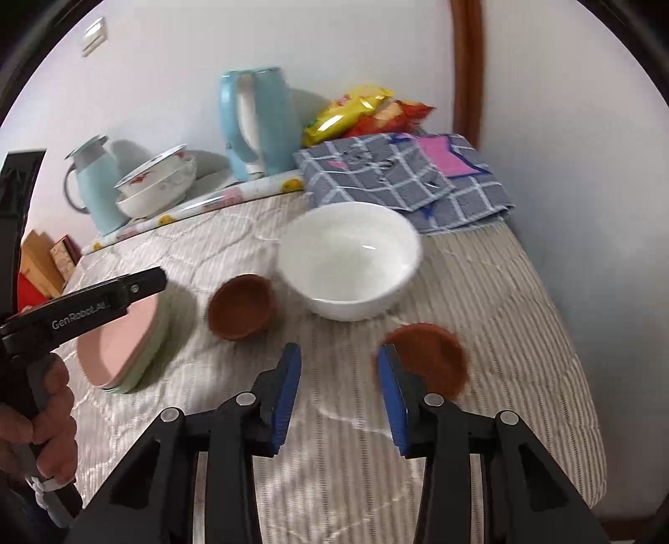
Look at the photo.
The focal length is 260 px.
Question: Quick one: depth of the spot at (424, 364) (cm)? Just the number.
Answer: 19.0

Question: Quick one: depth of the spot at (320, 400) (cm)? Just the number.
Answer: 19.4

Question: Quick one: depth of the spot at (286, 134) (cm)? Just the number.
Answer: 36.9

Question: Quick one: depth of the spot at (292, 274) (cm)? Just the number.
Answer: 21.8

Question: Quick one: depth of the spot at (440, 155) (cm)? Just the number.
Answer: 31.3

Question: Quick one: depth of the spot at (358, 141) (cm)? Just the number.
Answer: 33.1

